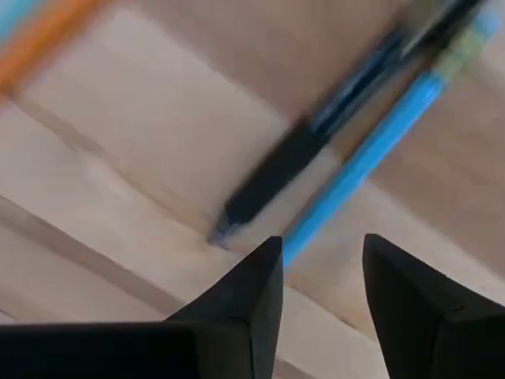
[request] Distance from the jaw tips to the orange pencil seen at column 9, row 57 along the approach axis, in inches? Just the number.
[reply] 0.5
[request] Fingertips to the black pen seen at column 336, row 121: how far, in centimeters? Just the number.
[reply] 4.0
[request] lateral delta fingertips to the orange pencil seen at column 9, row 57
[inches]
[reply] left: 3.7
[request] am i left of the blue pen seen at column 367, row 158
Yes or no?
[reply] yes
